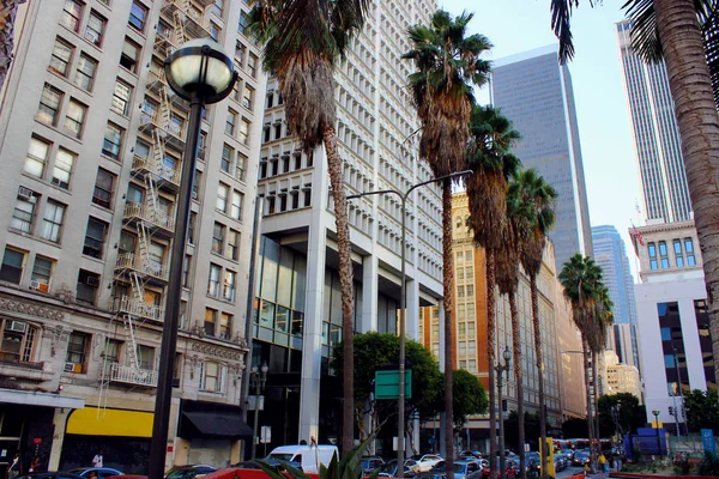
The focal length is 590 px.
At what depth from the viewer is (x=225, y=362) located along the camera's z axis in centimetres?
3962

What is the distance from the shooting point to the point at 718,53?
35.6 ft

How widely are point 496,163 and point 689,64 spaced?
876 inches

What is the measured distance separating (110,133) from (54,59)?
4753 mm

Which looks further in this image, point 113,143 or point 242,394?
point 242,394

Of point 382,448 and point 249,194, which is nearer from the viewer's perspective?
point 249,194

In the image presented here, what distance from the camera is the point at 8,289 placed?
27.1 metres

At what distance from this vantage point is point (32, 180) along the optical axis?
2930 centimetres

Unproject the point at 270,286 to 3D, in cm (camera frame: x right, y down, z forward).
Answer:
(-737, 391, 4894)

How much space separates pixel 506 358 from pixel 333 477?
1006 inches

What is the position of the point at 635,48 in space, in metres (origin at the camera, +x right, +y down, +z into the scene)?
(5.89, -4.08, 12.65)

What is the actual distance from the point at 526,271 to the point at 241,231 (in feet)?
66.3

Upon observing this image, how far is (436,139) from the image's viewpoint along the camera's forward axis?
26.5 meters

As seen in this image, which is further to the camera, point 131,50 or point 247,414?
point 247,414

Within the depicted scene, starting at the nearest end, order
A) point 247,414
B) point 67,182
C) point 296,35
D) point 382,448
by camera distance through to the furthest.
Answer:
point 296,35, point 67,182, point 247,414, point 382,448

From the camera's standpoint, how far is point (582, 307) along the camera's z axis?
58.6 m

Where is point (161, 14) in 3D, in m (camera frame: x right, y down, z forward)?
(-12.72, -14.42, 38.03)

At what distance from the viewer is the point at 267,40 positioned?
2238 centimetres

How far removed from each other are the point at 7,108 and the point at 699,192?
1193 inches

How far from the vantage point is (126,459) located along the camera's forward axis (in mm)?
31812

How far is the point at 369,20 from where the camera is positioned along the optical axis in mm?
62594

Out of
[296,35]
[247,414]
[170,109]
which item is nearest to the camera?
[296,35]

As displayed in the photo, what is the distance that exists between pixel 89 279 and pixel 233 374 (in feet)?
40.9
